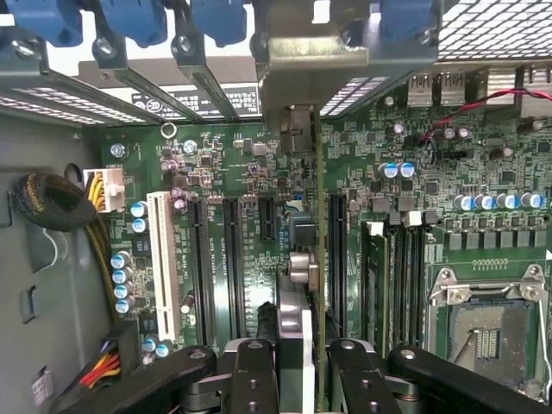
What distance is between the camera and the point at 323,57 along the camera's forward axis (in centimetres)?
8.5

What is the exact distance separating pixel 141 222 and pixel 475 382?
0.17 metres

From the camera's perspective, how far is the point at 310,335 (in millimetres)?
111

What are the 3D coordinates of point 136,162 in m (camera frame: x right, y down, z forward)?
(-0.080, -0.028, 0.196)

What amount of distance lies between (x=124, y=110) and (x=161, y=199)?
0.176ft

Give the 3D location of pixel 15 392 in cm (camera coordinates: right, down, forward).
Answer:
(-10.5, 7.3, 13.6)

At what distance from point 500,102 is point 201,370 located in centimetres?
18.2

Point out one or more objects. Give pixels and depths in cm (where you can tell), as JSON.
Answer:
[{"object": "motherboard", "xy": [246, 169], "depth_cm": 19.8}, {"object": "gpu", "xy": [302, 263]}]

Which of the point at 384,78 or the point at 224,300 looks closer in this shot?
the point at 384,78

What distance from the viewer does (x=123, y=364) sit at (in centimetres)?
18.8

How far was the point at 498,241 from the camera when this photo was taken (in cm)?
20.1

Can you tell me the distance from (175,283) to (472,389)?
15.9 centimetres

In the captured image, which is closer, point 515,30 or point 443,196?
point 515,30

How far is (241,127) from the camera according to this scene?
195 millimetres

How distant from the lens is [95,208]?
6.38 inches

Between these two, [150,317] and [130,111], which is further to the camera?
[150,317]

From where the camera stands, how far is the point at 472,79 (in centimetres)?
17.6

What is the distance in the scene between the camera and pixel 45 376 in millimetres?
153
